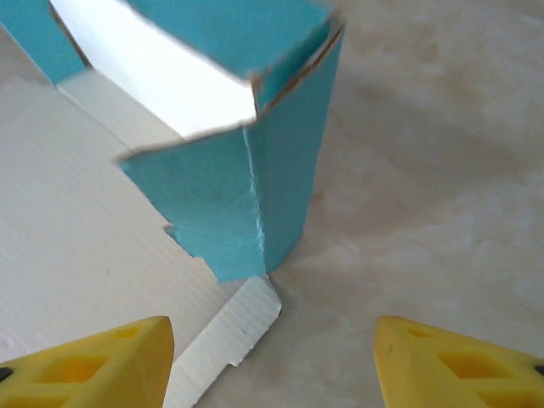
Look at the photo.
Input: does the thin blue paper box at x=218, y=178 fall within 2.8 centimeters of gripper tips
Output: No.
